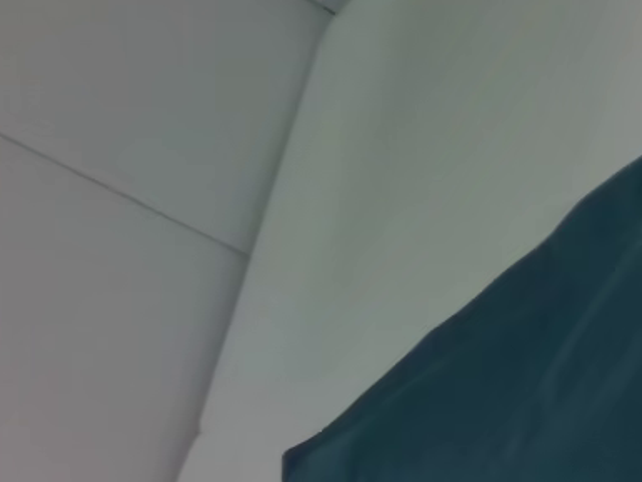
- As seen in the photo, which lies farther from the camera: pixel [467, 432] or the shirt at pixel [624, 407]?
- pixel [467, 432]
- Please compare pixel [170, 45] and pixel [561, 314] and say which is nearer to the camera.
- pixel [561, 314]
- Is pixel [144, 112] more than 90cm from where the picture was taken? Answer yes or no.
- yes
